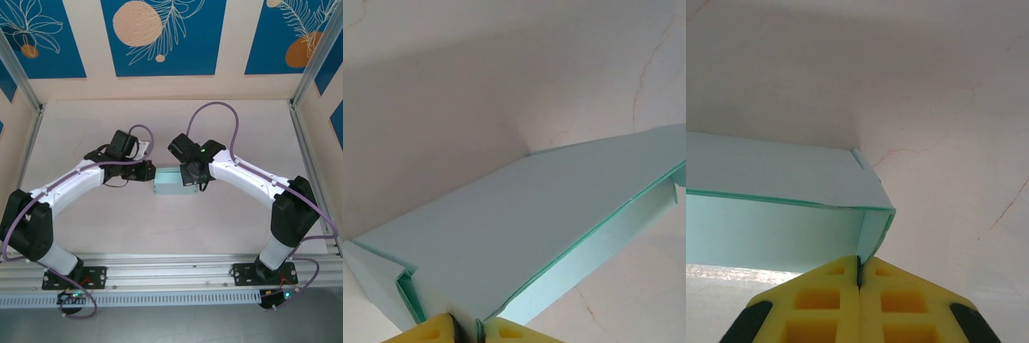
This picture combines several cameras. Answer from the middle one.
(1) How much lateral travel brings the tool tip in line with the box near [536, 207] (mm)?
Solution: 26 mm to the right
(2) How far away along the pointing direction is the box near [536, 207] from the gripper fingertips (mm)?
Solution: approx. 57 mm
